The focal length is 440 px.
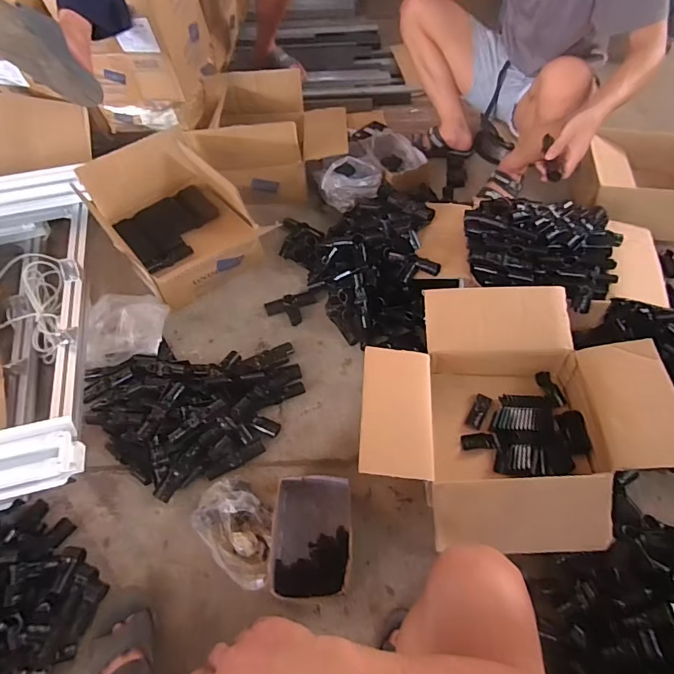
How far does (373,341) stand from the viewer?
1074 millimetres

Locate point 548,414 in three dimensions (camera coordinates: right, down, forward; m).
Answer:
(0.434, 0.158, 0.906)

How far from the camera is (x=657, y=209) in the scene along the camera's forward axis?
54.35 inches

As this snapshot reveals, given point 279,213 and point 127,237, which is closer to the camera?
point 127,237

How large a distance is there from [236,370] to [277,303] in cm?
22.3

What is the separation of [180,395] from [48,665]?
1.664 feet

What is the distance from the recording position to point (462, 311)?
0.942 m

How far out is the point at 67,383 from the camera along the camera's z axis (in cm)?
89.1

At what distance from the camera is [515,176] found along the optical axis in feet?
4.460

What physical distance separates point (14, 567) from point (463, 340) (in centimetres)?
96.4

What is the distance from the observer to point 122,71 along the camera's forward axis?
1190 millimetres

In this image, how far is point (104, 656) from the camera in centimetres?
75.2

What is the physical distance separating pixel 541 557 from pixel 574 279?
0.579 metres

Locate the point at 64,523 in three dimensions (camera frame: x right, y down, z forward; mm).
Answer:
(-541, 370, 878)

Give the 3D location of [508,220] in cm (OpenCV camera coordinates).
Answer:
(38.9, -26.3, 100.4)

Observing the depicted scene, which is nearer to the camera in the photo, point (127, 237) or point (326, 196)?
point (127, 237)

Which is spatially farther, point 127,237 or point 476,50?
point 476,50

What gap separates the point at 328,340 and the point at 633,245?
0.792 metres

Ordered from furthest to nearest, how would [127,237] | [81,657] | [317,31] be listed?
[317,31] > [127,237] > [81,657]

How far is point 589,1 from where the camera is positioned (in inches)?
41.13

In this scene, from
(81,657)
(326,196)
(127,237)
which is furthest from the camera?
(326,196)

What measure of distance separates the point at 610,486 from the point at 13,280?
1479 millimetres

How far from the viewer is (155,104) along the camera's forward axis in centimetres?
125.7
